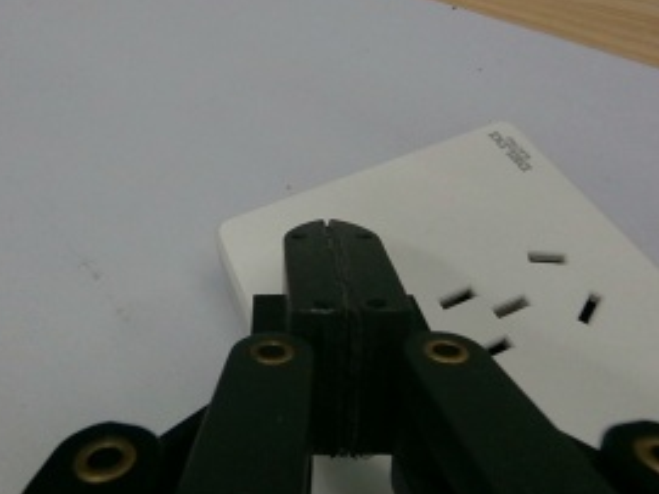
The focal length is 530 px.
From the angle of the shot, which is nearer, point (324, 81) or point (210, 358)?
point (210, 358)

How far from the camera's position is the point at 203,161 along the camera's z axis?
0.566 ft

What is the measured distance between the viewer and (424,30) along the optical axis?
0.691 ft

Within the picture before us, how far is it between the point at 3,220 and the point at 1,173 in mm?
22

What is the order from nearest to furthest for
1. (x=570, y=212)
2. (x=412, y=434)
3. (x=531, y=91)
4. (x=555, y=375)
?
(x=412, y=434)
(x=555, y=375)
(x=570, y=212)
(x=531, y=91)

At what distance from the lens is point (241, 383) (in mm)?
65

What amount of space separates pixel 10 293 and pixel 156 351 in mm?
50

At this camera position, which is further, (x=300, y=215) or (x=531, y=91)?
(x=531, y=91)

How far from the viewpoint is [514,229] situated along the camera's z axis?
0.125 metres

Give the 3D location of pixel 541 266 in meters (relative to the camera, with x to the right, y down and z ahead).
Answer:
(0.046, 0.004, 0.119)

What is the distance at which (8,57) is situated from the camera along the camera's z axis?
0.209m

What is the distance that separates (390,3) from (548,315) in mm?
161

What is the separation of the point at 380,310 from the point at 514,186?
71mm

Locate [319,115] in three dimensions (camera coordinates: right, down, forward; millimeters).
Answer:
(-4, -46, 184)

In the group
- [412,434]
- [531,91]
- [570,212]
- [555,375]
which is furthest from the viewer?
[531,91]

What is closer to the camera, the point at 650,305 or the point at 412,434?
the point at 412,434

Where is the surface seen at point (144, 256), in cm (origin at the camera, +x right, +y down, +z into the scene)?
(-5.4, 0.3, 15.1)

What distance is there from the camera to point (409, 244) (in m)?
0.123

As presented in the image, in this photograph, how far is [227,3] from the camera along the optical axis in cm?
22.7

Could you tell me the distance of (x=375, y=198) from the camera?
131mm

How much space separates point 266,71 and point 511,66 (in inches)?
3.55

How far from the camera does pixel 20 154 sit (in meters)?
0.176

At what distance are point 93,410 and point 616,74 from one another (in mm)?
200
